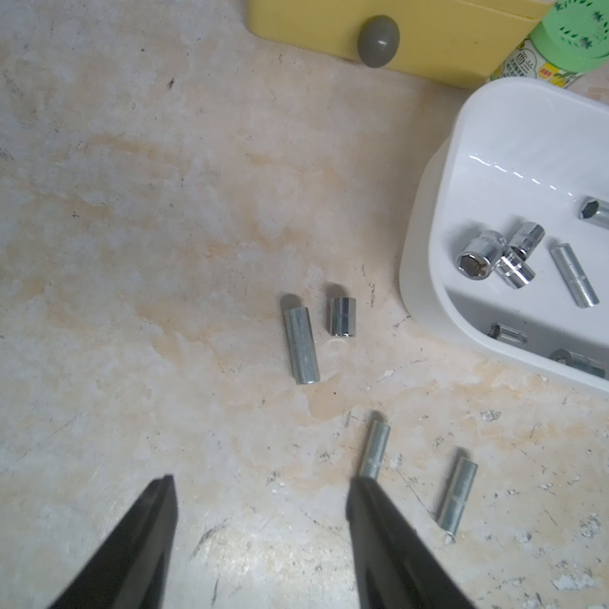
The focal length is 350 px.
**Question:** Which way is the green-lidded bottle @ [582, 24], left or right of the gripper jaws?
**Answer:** Right.

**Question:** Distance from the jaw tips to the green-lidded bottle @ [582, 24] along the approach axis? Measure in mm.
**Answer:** 240mm.

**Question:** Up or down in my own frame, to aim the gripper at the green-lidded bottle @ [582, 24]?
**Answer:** Up.

